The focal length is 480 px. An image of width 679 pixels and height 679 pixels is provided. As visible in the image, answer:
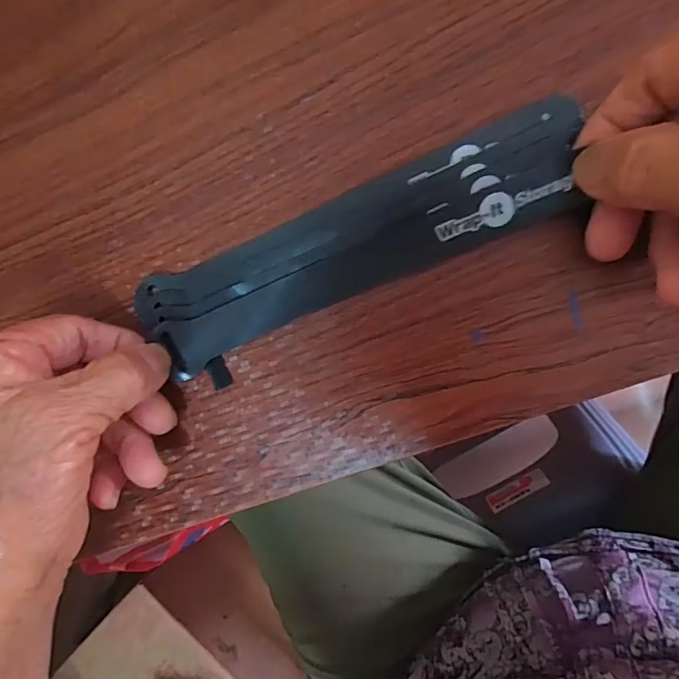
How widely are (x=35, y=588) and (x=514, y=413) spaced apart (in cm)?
18.8

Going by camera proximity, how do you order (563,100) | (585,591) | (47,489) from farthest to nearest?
(585,591), (563,100), (47,489)

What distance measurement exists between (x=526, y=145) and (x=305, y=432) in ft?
0.491

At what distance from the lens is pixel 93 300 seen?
0.224 m

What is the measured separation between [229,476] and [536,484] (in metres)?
0.349

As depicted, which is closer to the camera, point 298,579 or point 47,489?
point 47,489

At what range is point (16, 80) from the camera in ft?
0.719

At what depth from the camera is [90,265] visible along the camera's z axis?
22.0 centimetres

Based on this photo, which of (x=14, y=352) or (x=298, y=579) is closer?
(x=14, y=352)

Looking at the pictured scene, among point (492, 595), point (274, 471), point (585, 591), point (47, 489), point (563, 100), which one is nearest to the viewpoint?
point (47, 489)

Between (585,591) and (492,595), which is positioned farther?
(492,595)

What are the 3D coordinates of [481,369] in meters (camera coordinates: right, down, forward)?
(0.058, 0.012, 0.199)

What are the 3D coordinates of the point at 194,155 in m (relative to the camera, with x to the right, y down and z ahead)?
(-0.063, -0.080, 0.211)

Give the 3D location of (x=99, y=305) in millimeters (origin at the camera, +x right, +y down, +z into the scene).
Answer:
(-111, -16, 224)

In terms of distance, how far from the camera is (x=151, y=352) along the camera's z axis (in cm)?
20.8

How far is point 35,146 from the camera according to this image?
21.6 centimetres

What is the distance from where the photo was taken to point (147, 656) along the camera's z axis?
0.589 meters

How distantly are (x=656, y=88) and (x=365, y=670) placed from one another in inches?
14.13

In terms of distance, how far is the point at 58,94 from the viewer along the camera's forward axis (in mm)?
216

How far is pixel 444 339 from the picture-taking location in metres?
0.200

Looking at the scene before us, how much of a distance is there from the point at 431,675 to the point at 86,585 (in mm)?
700

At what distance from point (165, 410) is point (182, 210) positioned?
0.090m

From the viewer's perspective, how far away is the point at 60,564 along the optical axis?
0.175 metres
